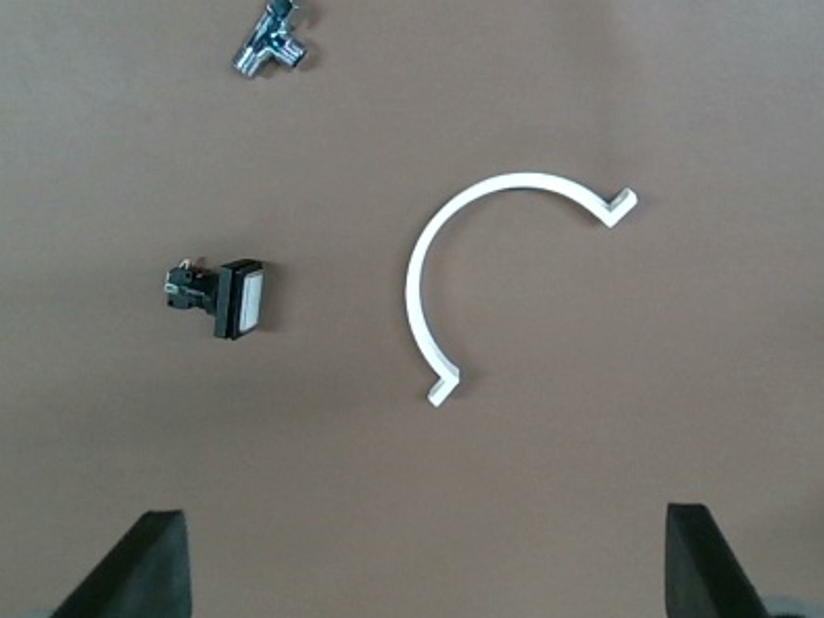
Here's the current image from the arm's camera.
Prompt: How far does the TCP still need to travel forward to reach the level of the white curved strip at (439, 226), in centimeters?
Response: 39.9 centimeters.

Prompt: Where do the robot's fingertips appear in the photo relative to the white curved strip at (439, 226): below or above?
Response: Below.

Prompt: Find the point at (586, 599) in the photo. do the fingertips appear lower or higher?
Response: Higher.

